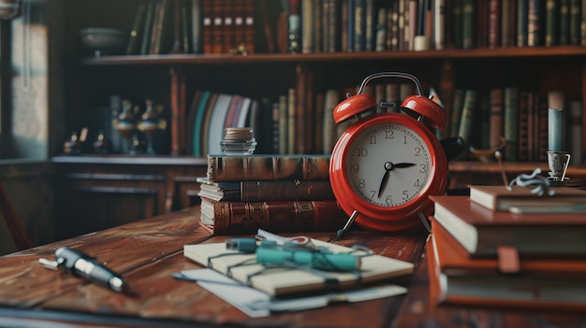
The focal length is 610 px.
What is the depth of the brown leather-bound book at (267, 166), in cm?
124.8
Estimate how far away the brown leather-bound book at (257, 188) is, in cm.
124.3
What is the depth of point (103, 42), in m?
2.820
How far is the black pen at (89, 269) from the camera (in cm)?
82.9
